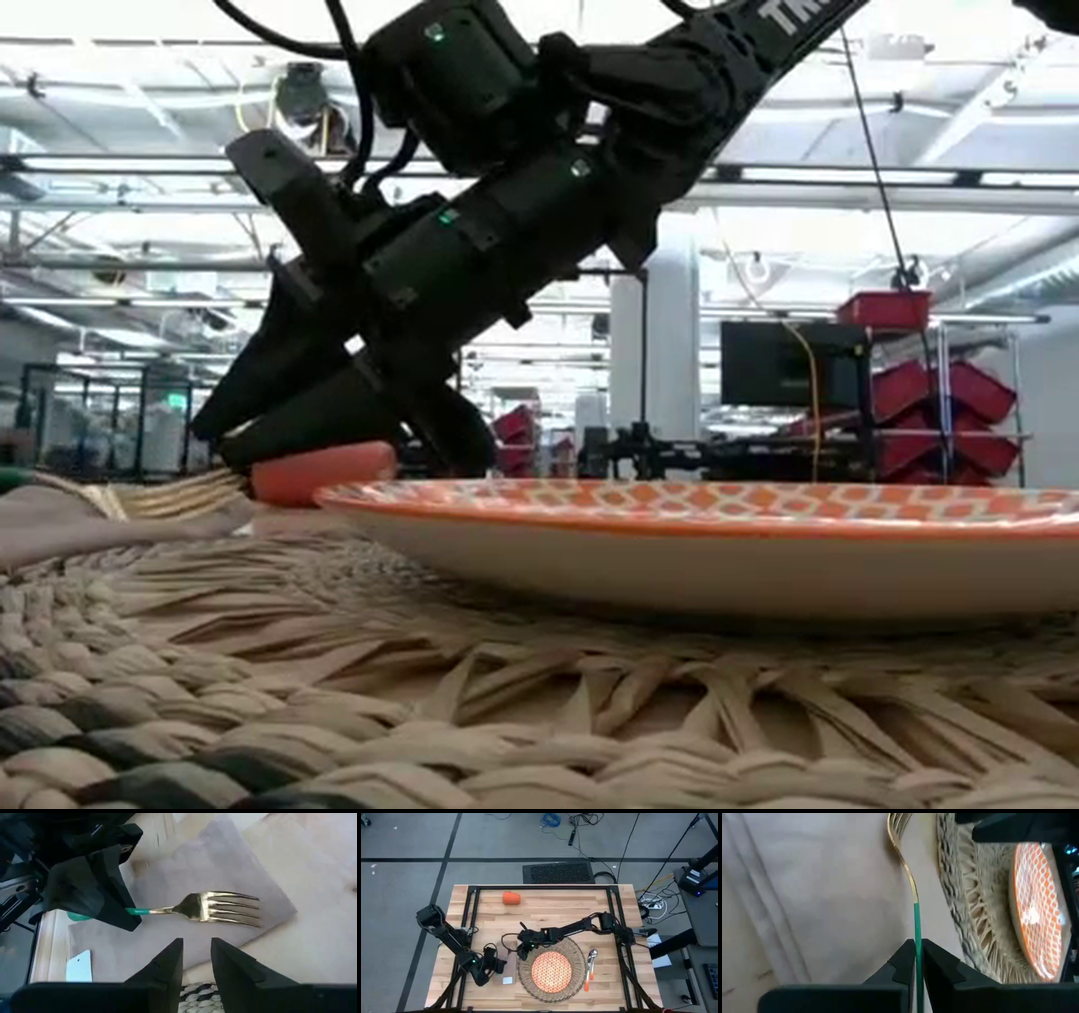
**Question:** What distance is the spot at pixel (961,839) from the camera at?
**Answer:** I'd estimate 186 millimeters.

**Question:** depth of the spot at pixel (957,882)
**Answer:** Looks like 172 millimeters.

**Question:** From this vantage point, how far off is the spot at pixel (746,919)?
**Answer:** 71 millimeters from the camera.

**Question:** is the spot at pixel (1040,855) further away than 600 millimeters from cam
**Answer:** no

**Question:** Could you estimate how far the spot at pixel (865,925) is from the camera?
**Answer:** The depth is 100 millimeters.

**Question:** Roughly how far is the spot at pixel (746,919) from the spot at pixel (865,925) in the actual scene?
**Answer:** They're about 51 millimeters apart.

**Question:** For the log: distance between the spot at pixel (1040,855) and the spot at pixel (793,893)?
**Answer:** About 375 millimeters, straight-line.

**Question:** From where this photo was taken, how far away is the spot at pixel (793,893)?
**Answer:** Depth: 80 millimeters.

